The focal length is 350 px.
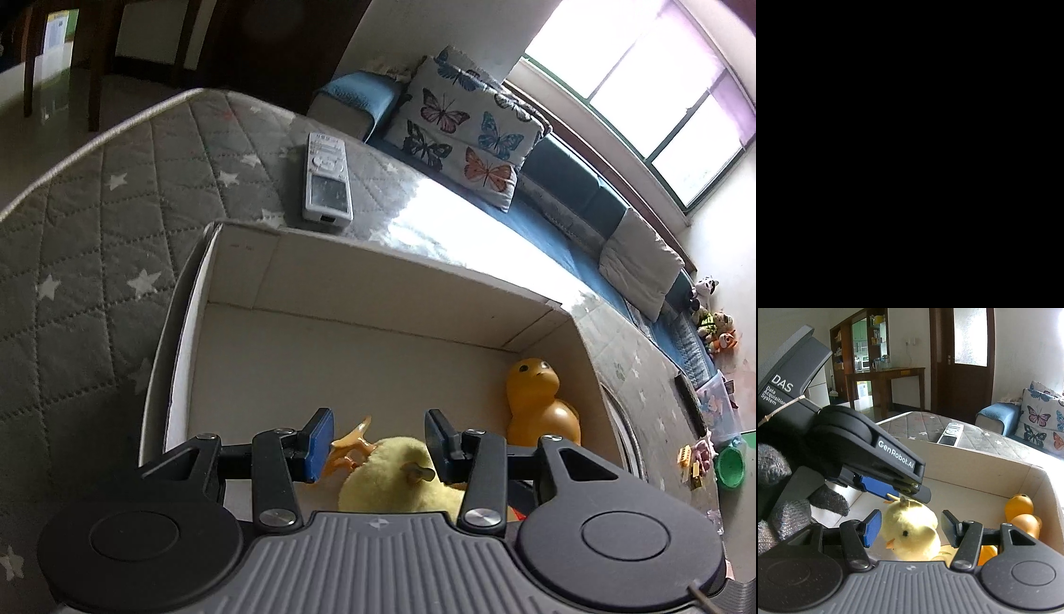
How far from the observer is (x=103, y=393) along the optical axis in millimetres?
149

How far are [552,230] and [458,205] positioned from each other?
1411mm

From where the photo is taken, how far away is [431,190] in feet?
1.427

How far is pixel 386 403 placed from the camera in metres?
0.224

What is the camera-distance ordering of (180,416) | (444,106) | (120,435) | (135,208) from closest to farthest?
1. (180,416)
2. (120,435)
3. (135,208)
4. (444,106)

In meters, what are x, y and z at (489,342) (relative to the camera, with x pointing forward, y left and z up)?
(0.291, -0.093, -0.008)

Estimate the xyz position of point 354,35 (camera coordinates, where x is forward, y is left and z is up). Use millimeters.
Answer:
(1285, 132, 1494)

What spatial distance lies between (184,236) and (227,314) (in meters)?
0.085

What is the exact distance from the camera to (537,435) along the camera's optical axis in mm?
219

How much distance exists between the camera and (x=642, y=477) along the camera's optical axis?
0.329 metres

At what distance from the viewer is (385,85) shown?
1.082 meters

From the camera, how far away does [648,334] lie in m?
1.549

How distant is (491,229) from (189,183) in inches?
14.99

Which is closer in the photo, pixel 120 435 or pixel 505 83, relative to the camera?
pixel 120 435

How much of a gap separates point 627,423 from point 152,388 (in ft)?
1.621

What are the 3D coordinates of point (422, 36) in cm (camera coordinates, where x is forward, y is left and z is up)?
(124.6, -20.2, 144.7)

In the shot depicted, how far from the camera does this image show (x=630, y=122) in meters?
1.755

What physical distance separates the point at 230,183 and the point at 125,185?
0.334ft

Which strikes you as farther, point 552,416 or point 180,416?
point 552,416

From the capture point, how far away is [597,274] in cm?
158.0

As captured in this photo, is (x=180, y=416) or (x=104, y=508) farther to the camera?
(x=180, y=416)

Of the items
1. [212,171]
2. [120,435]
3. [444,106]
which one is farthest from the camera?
[444,106]

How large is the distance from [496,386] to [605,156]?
2540 millimetres
